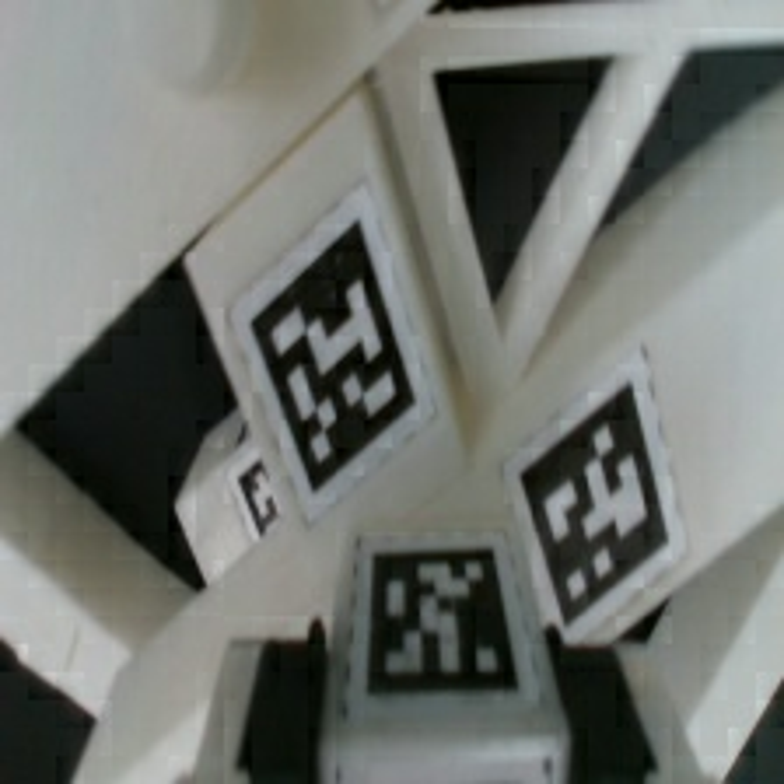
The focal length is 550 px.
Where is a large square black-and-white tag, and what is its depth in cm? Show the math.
Position in the image: (327, 341)
Edges: (255, 385), (409, 325)
Size in the image = √((409 - 255)² + (385 - 325)²) = 165 px
Physical size ≈ 2.8 cm
Depth = focal length · physical size / size in the image = 550 · 2.8 / 165 = 9.3 cm
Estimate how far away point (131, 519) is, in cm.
20.3
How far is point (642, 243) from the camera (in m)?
0.110
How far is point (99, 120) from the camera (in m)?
0.089
